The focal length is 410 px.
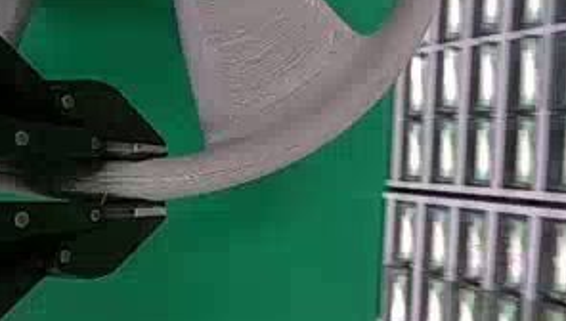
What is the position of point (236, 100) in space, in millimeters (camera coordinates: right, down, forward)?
(-18, -24, 168)

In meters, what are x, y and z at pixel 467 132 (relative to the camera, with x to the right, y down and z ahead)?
(0.199, -0.030, 0.427)

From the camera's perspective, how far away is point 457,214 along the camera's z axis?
0.43 meters

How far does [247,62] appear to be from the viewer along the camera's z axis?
16.8 cm

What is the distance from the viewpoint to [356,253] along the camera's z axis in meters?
0.48

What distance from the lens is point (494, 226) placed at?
15.58 inches

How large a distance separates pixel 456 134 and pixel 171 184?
0.38 m

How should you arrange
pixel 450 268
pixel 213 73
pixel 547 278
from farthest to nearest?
pixel 450 268
pixel 547 278
pixel 213 73

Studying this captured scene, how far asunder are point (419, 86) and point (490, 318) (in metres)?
0.27

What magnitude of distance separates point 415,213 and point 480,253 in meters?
0.09

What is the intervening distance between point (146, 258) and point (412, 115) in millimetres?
325

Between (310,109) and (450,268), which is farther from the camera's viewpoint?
(450,268)

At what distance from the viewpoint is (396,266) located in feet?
1.57

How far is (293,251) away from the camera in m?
0.44

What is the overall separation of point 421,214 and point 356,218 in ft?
0.25

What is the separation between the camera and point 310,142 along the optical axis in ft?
0.52

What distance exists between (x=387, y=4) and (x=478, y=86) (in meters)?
0.15

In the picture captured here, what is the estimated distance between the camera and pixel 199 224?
1.267 feet

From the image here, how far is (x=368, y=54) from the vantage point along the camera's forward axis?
0.18 meters

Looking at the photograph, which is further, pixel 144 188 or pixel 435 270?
pixel 435 270

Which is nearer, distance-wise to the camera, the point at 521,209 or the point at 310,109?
the point at 310,109

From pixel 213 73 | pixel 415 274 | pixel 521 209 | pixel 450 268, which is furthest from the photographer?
pixel 415 274

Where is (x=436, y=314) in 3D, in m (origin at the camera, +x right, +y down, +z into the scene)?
(0.172, 0.172, 0.436)
